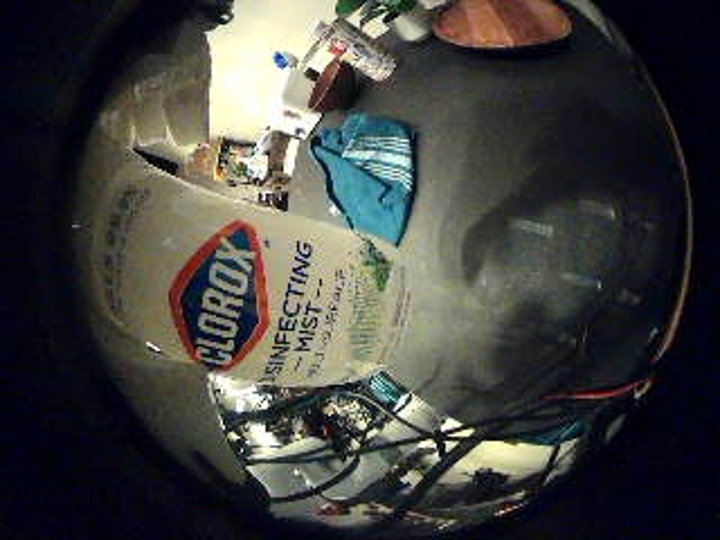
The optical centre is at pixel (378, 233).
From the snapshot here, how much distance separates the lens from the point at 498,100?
157mm

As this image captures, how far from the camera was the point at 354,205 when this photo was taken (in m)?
0.32

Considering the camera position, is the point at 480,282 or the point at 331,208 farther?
the point at 331,208

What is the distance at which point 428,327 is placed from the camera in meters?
0.21

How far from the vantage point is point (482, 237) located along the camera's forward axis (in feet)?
0.58

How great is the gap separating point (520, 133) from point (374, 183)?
0.22m

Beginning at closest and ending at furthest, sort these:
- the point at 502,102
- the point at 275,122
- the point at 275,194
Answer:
the point at 502,102 → the point at 275,122 → the point at 275,194

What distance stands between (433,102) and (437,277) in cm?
27.3

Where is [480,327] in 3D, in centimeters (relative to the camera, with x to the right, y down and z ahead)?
(11.5, 11.9, 16.5)

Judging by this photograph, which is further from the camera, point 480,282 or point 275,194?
point 275,194

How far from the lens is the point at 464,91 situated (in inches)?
7.52

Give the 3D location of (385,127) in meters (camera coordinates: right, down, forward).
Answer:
(0.004, -0.154, 0.236)

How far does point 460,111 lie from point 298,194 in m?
0.64

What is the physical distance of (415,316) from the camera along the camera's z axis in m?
0.23

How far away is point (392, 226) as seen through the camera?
0.854ft

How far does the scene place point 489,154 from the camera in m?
0.17

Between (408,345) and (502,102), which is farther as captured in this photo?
(408,345)

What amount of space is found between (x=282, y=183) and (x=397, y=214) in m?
1.48

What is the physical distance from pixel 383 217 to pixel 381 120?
0.504 feet

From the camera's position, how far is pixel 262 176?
123.7cm

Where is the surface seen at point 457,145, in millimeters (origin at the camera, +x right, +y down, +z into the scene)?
(101, -112, 203)

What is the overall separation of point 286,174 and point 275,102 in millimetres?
921

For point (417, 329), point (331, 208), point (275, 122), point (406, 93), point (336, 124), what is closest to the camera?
point (417, 329)
